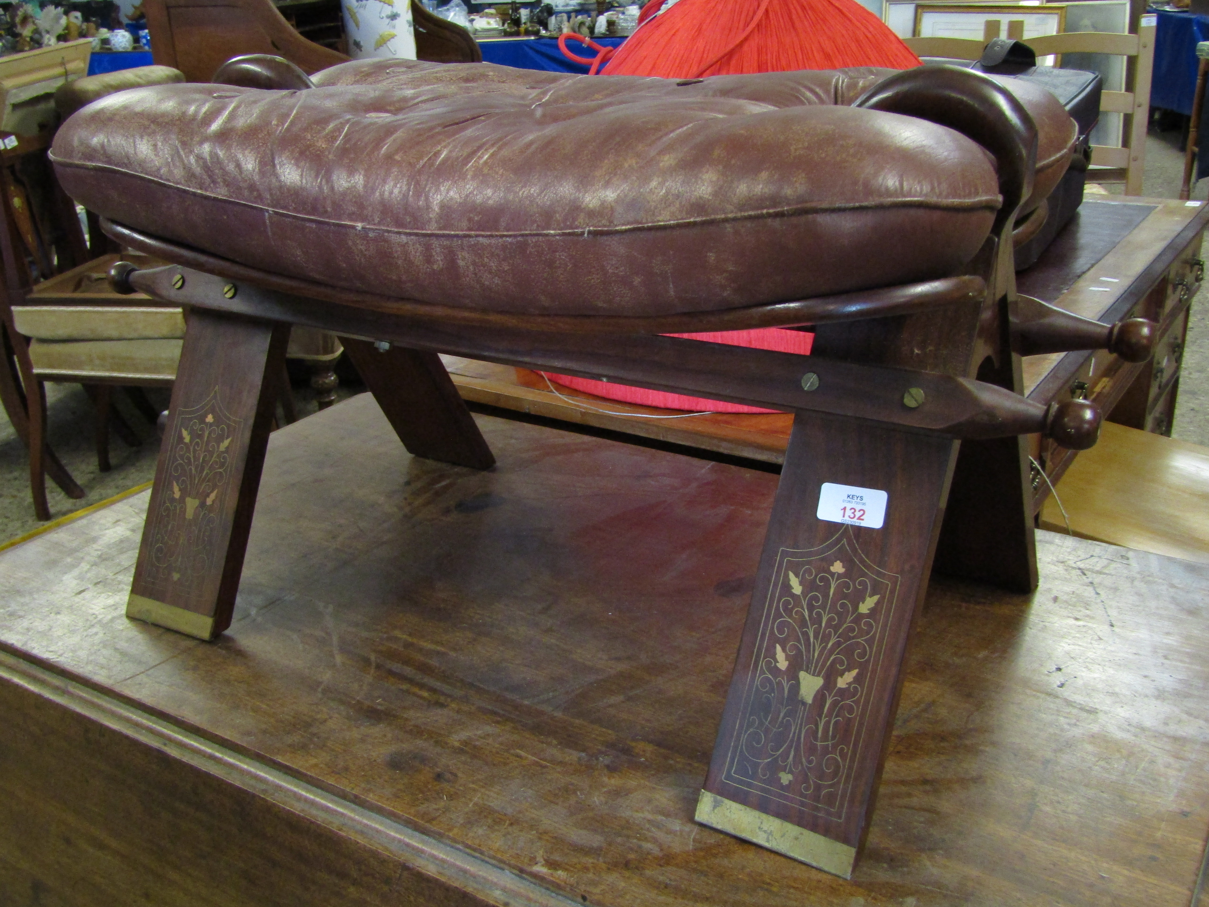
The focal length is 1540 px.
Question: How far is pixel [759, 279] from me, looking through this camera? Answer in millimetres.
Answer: approximately 805 millimetres

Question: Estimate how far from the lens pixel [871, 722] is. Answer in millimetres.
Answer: approximately 860 millimetres

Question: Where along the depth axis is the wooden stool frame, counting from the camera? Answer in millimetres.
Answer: approximately 885 millimetres

